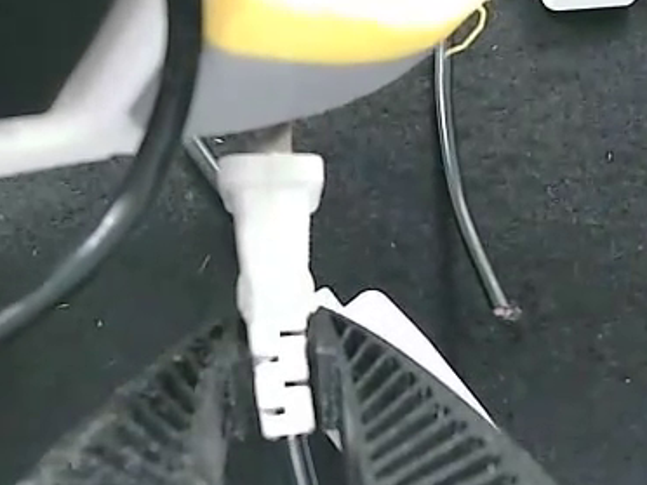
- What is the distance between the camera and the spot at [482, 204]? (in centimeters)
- Approximately 21.0 cm.
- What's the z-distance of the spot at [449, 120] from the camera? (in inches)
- That's 8.3 in.
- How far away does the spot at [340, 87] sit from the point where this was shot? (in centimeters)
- I'd say 9.7 cm.
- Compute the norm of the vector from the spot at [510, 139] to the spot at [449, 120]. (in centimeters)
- They're about 1.8 cm apart.
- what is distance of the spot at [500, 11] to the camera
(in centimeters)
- Looks like 22.6 cm.
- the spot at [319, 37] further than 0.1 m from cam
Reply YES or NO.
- NO
